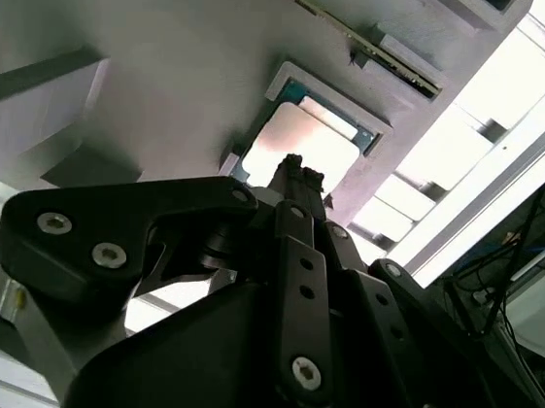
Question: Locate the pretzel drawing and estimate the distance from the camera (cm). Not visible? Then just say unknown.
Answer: unknown

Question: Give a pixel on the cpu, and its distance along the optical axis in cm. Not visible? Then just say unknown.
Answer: (x=305, y=141), 17 cm

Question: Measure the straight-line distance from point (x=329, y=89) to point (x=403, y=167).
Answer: about 6 cm

